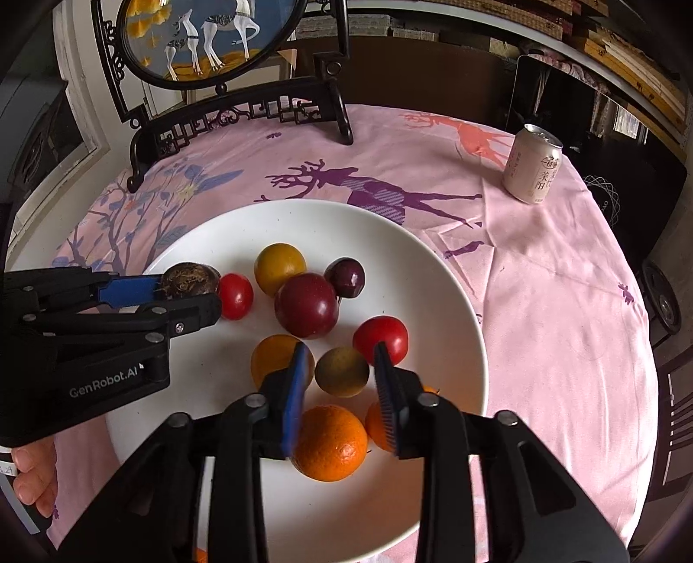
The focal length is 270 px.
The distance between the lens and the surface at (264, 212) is 207mm.
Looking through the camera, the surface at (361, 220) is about 198mm away.
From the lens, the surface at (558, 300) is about 175mm away.
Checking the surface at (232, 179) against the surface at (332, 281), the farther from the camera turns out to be the surface at (232, 179).
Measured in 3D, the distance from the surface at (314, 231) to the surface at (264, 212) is 45mm.
